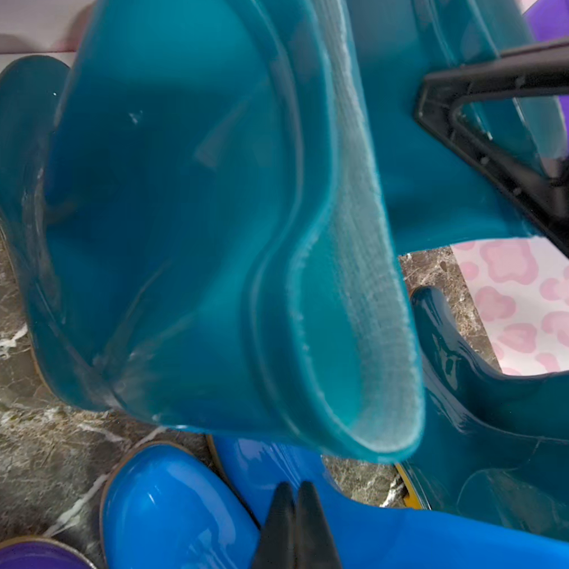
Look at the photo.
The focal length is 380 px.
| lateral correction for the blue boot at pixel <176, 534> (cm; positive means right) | -8 |
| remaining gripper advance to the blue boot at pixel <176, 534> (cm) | 10 |
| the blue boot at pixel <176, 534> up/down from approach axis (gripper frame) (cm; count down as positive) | 17 |
